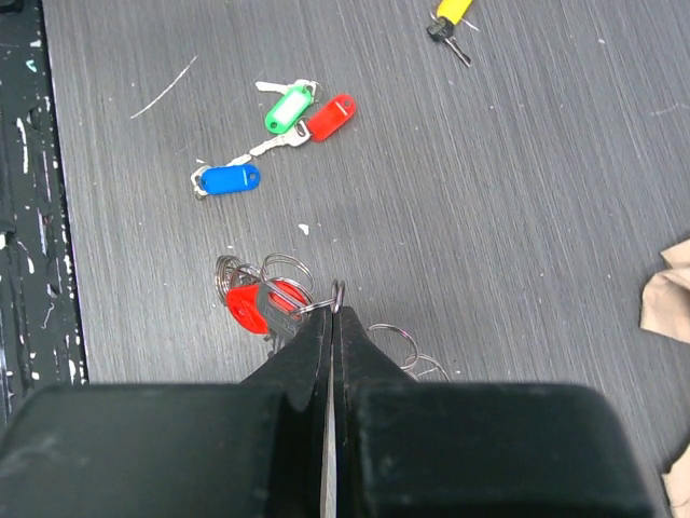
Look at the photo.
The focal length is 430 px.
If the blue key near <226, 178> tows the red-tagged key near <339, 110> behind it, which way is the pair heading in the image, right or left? left
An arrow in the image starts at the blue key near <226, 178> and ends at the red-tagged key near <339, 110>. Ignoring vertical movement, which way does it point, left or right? right
